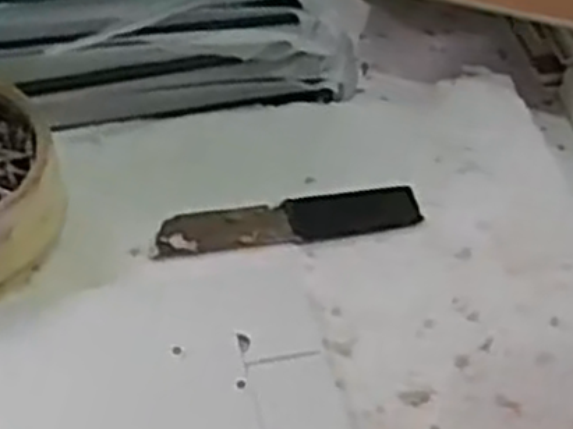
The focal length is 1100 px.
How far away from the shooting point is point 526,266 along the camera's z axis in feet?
1.361

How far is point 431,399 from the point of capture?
1.232ft

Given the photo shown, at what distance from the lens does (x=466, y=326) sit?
39.5cm

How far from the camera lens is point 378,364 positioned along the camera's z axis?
0.382 m

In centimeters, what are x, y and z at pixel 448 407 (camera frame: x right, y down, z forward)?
(5.5, 6.6, 37.4)

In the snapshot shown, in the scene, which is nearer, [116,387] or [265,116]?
[116,387]

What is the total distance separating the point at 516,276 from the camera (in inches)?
16.20

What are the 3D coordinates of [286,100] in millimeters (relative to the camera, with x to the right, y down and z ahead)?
(0, -48, 469)

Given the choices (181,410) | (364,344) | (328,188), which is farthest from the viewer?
(328,188)

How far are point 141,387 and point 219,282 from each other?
55 mm

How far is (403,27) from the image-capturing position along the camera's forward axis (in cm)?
53.8

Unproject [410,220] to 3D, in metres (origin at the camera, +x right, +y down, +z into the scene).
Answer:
(0.048, 0.002, 0.426)

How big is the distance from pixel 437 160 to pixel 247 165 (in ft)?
0.255

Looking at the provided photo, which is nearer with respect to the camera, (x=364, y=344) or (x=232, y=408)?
(x=232, y=408)

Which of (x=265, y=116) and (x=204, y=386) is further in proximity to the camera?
(x=265, y=116)

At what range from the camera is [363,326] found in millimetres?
392

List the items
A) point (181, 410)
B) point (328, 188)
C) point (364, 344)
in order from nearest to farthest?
point (181, 410)
point (364, 344)
point (328, 188)

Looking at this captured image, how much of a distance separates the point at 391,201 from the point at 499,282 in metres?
0.054

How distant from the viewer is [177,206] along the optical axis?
0.419 meters

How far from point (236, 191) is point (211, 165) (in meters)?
0.018

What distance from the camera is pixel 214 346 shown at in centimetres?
36.7

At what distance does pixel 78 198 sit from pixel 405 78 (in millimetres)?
173

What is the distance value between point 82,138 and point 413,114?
0.138 meters
